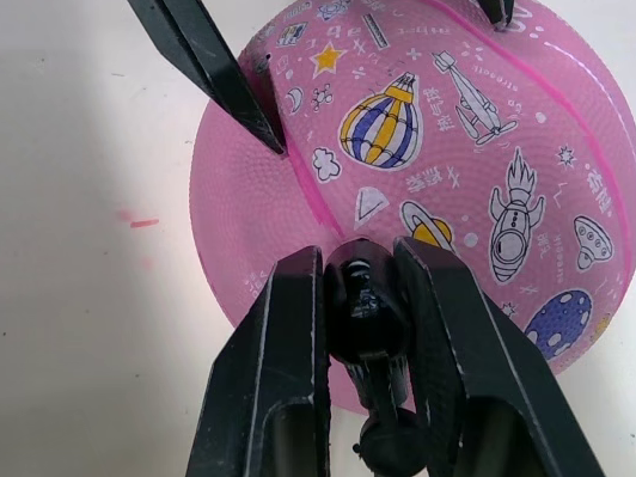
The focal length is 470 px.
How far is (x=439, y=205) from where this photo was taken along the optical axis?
11.0 cm

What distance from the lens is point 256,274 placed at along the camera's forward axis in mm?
134

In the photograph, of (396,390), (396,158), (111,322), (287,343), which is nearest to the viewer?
(287,343)

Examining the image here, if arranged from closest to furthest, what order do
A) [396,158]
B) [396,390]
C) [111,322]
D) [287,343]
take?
[287,343] → [396,390] → [396,158] → [111,322]

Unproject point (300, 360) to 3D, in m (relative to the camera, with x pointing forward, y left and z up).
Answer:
(0.065, 0.003, -0.017)

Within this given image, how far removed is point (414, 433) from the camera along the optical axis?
9.3 cm

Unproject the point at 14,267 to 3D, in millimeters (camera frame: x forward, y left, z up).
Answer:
(240, 160, -15)

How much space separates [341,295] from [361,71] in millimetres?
64

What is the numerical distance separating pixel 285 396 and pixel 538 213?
0.09 metres

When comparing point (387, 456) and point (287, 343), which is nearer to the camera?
point (287, 343)

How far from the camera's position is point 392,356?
0.279 ft

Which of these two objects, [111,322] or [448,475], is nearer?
[448,475]

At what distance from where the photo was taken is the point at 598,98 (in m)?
0.13

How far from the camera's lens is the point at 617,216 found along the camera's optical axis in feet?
0.41

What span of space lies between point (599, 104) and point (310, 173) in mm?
85

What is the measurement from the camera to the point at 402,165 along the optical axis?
0.11 m

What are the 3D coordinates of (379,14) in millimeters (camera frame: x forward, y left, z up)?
(132, -17, 64)

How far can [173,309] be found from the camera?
25.2cm

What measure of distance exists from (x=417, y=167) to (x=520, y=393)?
0.204ft

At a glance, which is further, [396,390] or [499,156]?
[499,156]

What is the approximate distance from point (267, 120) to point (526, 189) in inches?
2.68

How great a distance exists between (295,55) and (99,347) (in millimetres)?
185

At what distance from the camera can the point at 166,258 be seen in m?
0.26
